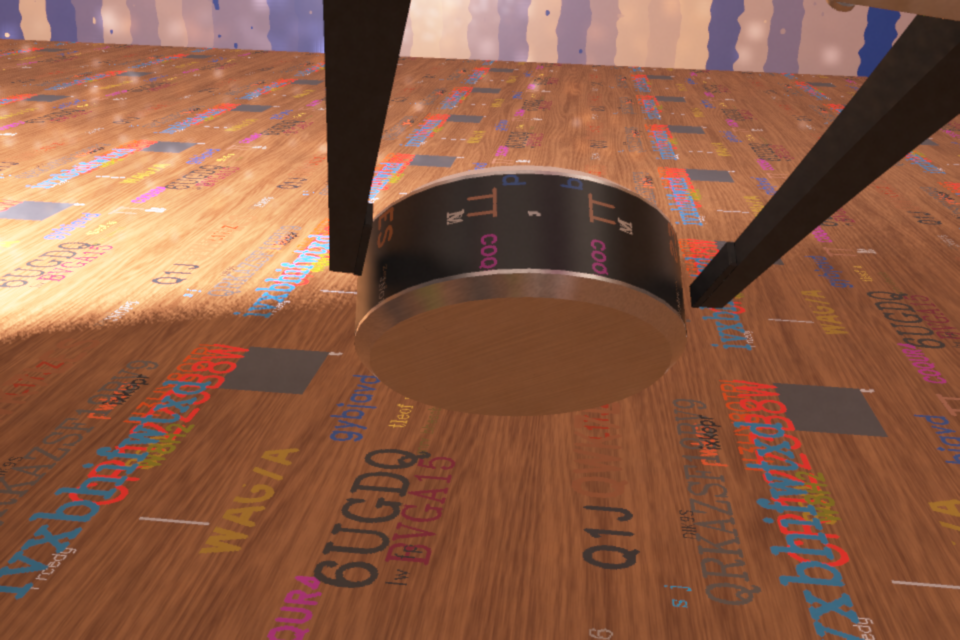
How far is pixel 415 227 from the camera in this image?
9.54 inches

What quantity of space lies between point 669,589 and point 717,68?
6.590ft

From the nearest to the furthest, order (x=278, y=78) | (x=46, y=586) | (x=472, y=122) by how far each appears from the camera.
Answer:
(x=46, y=586) < (x=472, y=122) < (x=278, y=78)

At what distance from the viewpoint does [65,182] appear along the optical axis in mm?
1055

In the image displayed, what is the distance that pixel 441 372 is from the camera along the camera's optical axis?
26.9 centimetres

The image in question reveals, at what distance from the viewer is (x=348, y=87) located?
183mm

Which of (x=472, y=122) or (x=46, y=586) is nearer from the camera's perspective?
(x=46, y=586)

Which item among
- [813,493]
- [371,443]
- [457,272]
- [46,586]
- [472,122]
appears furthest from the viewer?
[472,122]

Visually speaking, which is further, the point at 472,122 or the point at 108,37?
the point at 108,37

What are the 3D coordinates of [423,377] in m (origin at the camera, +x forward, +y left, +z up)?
(0.272, 0.015, -0.015)

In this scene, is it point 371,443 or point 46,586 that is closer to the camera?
point 46,586

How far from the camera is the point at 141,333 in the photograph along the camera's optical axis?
0.67m

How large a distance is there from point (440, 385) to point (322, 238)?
63.1 cm

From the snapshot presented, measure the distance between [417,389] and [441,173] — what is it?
0.90 metres

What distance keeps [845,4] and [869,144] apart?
0.174 feet

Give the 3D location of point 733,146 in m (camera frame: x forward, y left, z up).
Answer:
(1.377, -0.338, 0.232)

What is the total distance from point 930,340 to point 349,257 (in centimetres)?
56.8

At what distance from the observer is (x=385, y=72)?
0.588 ft

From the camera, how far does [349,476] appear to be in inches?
19.54

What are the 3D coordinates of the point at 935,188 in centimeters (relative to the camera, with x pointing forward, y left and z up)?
(116.5, -51.5, 14.9)

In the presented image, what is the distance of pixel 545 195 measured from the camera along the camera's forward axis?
0.24 metres

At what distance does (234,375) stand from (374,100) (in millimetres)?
443

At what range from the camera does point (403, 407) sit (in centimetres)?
57.2
